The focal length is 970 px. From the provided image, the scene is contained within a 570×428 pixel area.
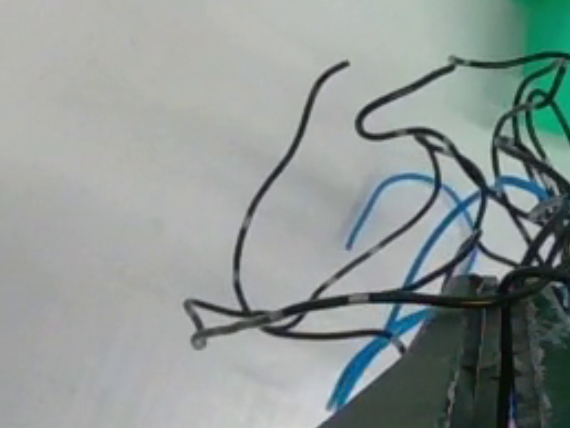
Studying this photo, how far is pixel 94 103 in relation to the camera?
0.290m

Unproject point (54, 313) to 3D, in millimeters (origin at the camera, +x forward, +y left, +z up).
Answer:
(278, 59, -27)

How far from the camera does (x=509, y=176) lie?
30.8cm

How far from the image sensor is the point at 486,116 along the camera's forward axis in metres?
0.318

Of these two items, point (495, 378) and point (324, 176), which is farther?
point (324, 176)

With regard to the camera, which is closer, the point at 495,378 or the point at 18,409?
the point at 495,378

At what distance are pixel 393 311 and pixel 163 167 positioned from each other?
0.266 feet

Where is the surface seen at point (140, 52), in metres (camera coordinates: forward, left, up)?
(0.295, 0.040, 0.047)

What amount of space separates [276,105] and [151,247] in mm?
56

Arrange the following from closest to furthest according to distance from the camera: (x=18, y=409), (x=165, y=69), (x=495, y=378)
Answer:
1. (x=495, y=378)
2. (x=18, y=409)
3. (x=165, y=69)

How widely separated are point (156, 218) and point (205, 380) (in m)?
0.048

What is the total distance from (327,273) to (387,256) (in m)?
0.020

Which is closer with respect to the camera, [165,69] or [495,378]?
[495,378]

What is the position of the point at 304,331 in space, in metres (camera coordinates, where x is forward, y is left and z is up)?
(0.294, -0.007, -0.035)

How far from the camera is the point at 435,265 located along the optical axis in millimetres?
306

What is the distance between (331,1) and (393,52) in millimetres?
26

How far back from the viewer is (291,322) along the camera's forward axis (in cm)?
29.3

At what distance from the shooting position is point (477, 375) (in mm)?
97

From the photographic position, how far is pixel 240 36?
302 millimetres

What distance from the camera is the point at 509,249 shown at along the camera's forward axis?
1.019 feet

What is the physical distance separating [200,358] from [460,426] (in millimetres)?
206

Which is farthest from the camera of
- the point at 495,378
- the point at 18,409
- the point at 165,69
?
the point at 165,69

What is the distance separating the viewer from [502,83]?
32.0cm
